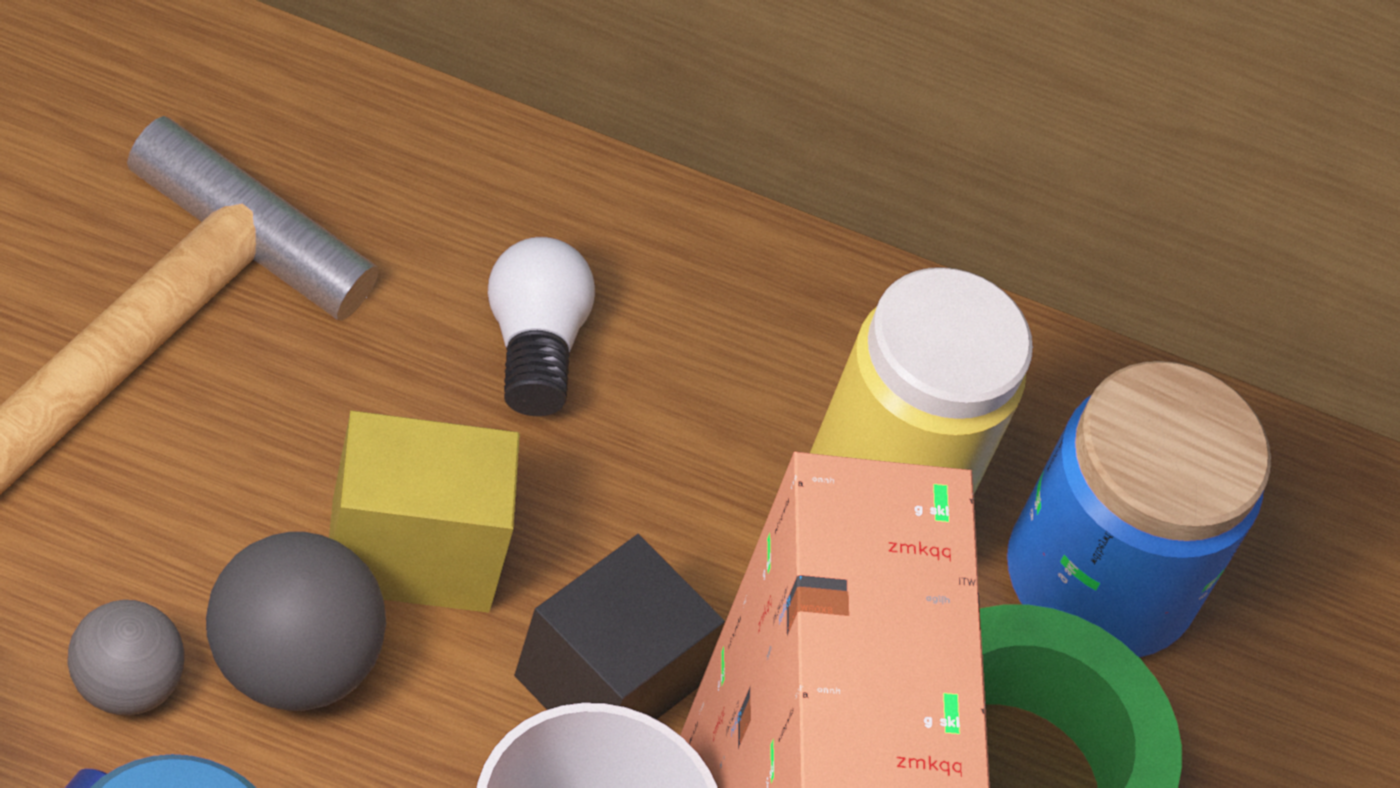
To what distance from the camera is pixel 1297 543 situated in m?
1.44

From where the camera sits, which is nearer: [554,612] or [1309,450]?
[554,612]

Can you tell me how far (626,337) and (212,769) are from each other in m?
0.33

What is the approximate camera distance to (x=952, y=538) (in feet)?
3.74

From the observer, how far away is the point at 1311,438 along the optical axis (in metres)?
1.47

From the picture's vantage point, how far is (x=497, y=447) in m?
1.31

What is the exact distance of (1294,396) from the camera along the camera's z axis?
242.8 centimetres

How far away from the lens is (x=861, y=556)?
3.707 ft

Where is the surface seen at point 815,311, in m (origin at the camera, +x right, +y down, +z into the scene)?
(0.049, -0.035, 1.457)

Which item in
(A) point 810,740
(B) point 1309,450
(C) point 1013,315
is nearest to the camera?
(A) point 810,740

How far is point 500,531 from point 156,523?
143 mm

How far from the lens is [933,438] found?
1278mm

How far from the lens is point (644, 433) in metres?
1.41

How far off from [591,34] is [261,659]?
4.197 feet

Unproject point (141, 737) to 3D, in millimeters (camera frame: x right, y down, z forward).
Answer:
(-208, 128, 1288)

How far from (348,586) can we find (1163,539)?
12.18 inches

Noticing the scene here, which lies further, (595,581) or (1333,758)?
(1333,758)
